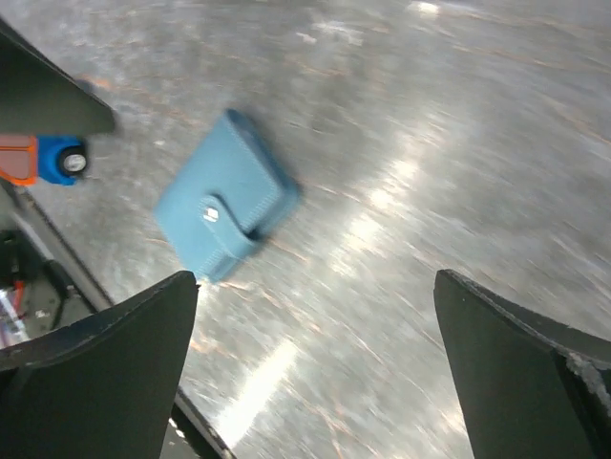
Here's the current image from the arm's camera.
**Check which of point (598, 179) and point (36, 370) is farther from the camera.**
point (598, 179)

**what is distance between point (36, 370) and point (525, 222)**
0.198 m

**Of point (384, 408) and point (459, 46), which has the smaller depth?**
point (459, 46)

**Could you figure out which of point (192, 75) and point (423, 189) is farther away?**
point (192, 75)

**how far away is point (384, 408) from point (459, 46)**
0.207 m

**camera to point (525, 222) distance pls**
0.195 m

